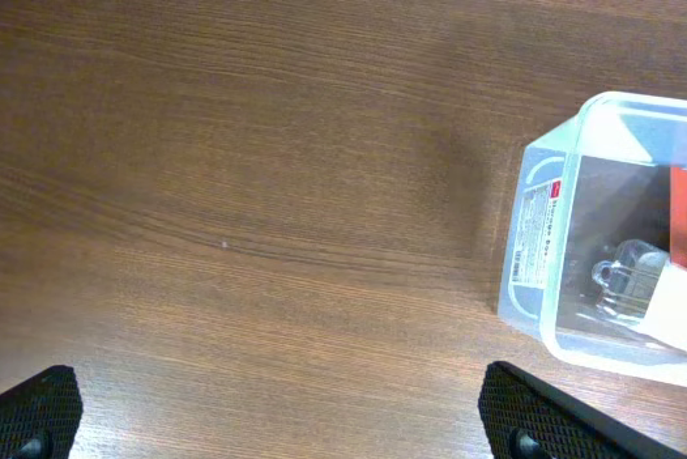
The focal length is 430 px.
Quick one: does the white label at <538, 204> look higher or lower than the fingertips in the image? In the image, the white label at <538, 204> appears higher than the fingertips.
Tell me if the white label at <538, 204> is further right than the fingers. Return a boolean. true
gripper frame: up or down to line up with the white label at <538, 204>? In the gripper frame, the vertical direction toward the white label at <538, 204> is down.
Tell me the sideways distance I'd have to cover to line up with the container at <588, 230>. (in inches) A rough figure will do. The sideways correction needed to align the end effector with the container at <588, 230> is 11in right.
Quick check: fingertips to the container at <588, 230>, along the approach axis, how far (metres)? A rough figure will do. The approach depth from the fingertips to the container at <588, 230> is about 0.27m.
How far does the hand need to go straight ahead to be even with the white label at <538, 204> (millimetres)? The gripper's remaining advance to be level with the white label at <538, 204> is 225mm.
